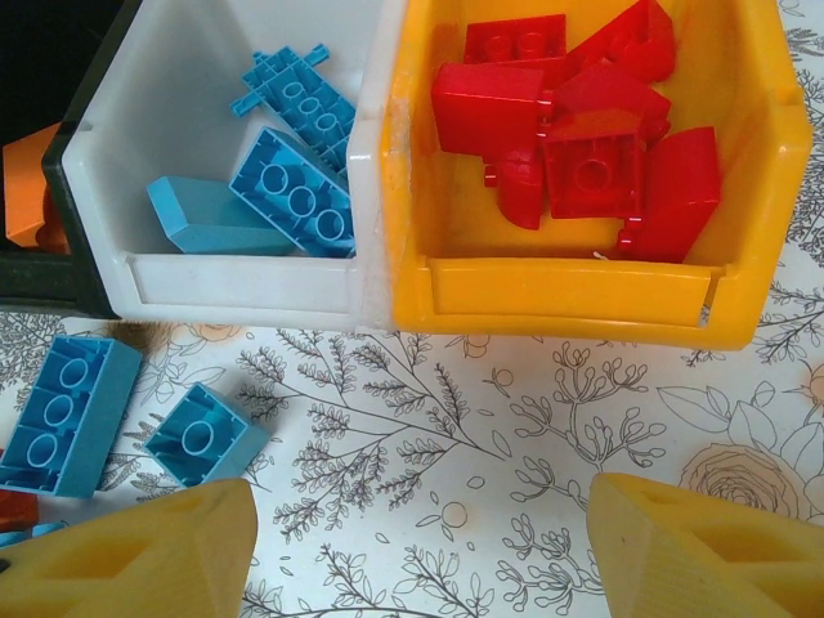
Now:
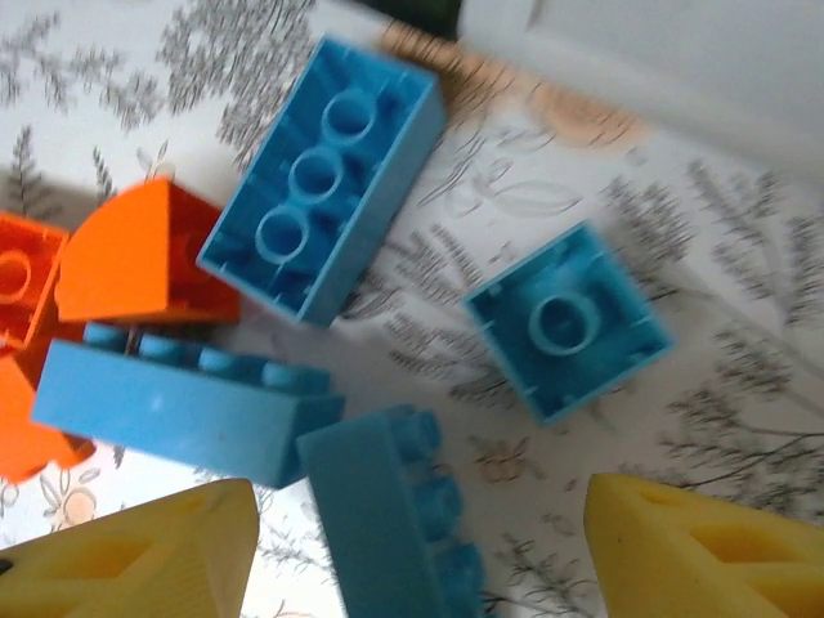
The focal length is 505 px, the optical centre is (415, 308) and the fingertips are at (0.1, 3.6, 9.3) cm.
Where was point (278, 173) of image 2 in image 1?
[38, 416]
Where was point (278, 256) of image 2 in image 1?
[40, 463]
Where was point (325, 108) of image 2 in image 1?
[61, 372]
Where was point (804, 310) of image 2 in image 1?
[345, 383]
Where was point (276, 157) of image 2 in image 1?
[36, 408]
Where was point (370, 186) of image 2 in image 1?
[87, 403]
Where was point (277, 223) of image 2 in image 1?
[39, 445]
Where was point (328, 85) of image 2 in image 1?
[62, 359]
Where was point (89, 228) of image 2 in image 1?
out of view
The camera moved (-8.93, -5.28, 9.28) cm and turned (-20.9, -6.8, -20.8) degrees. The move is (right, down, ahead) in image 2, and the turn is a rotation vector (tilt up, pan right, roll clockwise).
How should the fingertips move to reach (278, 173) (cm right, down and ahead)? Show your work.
In image 1: (38, 416)
Lens distortion: small
Corrected for the turn = (38, 416) rotated by (20.9, 6.8, 20.8) degrees = (132, 107)
Shift in x = 132 - 278 = -146 px
Pixels from centre = 132 - 415 = -283 px
Depth = (focal length · move right - pixels from centre · move ahead) / shift = (505 · (-8.93) - (-283) · 9.28) / (-146) = (-4509.65 - (-2626.24)) / (-146) = -1883.41 / (-146) = 12.9 cm
Right of the camera = (x - centre x) · depth / focal length = (278 - 415) · 12.9 / 505 = -3.5 cm
Down from the camera = (y - centre y) · depth / focal length = (173 - 308) · 12.9 / 505 = -3.4 cm
Offset = (right, down, depth) - fingertips = (-3.5, -3.4, 12.9) - (0.1, 3.6, 9.3) = (-3.6, -7.0, 3.6) cm
Would closing now pinch that exact spot? no
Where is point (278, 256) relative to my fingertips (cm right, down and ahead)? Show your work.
In image 1: (40, 463)
Lens distortion: small
Corrected for the turn = (40, 463) rotated by (20.9, 6.8, 20.8) degrees = (128, 152)
Shift in x = 128 - 278 = -150 px
Pixels from centre = 128 - 415 = -287 px
Depth = (focal length · move right - pixels from centre · move ahead) / shift = (505 · (-8.93) - (-287) · 9.28) / (-150) = (-4509.65 - (-2663.36)) / (-150) = -1846.29 / (-150) = 12.3 cm
Right of the camera = (x - centre x) · depth / focal length = (278 - 415) · 12.3 / 505 = -3.3 cm
Down from the camera = (y - centre y) · depth / focal length = (256 - 308) · 12.3 / 505 = -1.3 cm
Offset = (right, down, depth) - fingertips = (-3.3, -1.3, 12.3) - (0.1, 3.6, 9.3) = (-3.4, -4.9, 3.0) cm
Would closing now pinch that exact spot? no
